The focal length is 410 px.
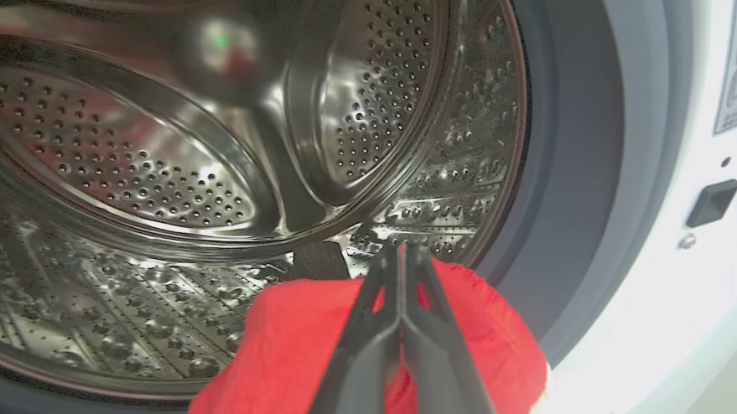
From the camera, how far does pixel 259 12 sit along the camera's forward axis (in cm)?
44.9

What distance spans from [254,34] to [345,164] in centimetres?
19.6

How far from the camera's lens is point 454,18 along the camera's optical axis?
510 millimetres

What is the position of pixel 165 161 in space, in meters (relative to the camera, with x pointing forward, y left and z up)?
(0.514, 0.238, 0.053)

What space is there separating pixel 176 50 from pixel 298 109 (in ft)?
0.455

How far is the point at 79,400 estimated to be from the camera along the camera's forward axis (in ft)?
0.786

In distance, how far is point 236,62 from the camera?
0.467 meters

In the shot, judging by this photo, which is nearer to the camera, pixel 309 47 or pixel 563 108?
pixel 563 108

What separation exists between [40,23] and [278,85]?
218 mm

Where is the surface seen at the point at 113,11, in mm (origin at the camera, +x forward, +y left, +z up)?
(407, 234, 180)

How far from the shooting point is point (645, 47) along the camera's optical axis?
0.121 metres

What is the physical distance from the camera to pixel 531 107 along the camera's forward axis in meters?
0.203

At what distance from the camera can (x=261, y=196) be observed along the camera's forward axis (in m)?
0.566

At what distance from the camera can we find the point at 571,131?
0.570 ft

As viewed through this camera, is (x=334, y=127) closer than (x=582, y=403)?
No

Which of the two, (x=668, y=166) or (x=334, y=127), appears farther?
(x=334, y=127)

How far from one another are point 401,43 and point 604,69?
0.415 metres
